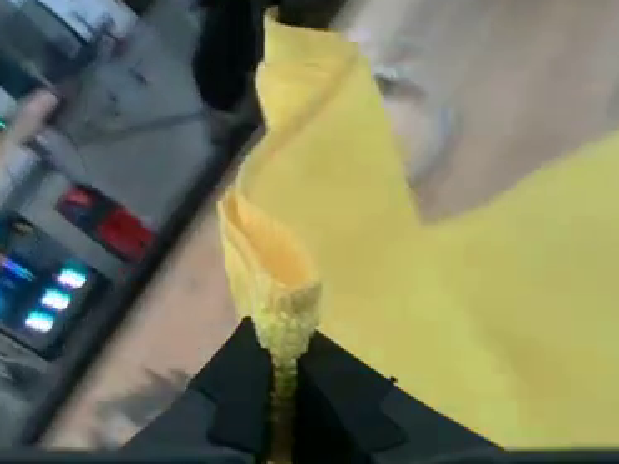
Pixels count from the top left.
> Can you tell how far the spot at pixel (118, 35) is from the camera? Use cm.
approx. 321.5 cm
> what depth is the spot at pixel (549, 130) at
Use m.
approx. 0.276 m
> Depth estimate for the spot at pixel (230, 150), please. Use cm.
approx. 45.6 cm
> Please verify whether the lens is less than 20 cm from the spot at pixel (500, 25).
no
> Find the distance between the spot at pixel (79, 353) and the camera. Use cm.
approx. 38.4 cm
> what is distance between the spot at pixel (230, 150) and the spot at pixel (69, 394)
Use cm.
approx. 23.5 cm
